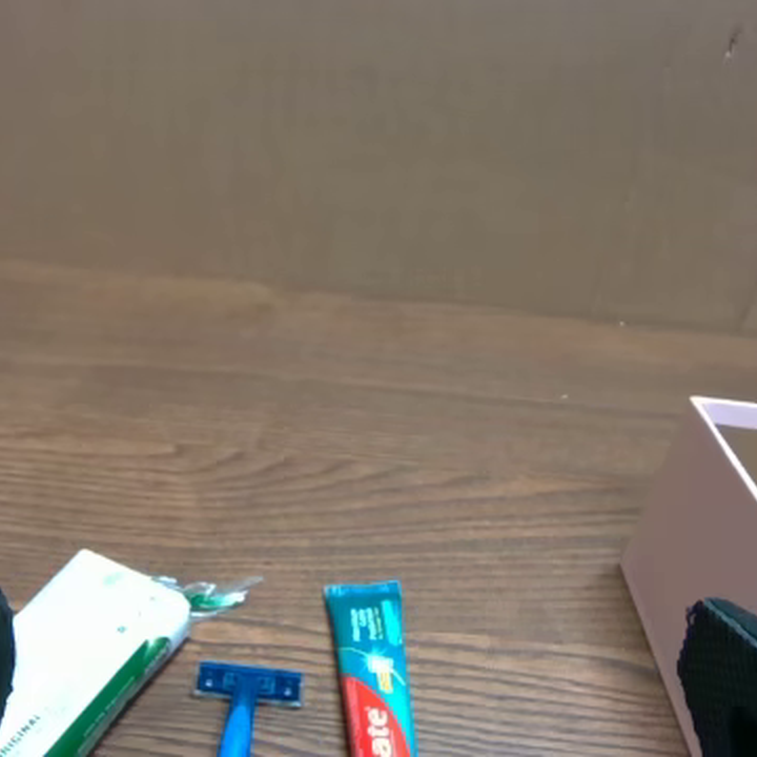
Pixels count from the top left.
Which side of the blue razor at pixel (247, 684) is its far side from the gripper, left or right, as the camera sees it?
Left
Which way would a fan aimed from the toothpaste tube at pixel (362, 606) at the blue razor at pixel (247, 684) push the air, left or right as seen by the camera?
Left
